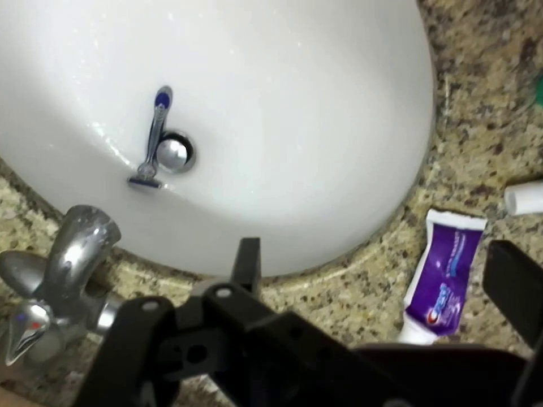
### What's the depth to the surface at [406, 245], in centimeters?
35.0 centimeters

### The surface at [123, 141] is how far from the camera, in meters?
0.482 meters

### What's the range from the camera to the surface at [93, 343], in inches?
16.8 inches

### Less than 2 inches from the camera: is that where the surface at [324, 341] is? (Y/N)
N

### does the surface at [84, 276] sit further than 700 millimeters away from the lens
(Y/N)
N

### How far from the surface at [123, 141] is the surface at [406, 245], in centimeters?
33.1 centimeters

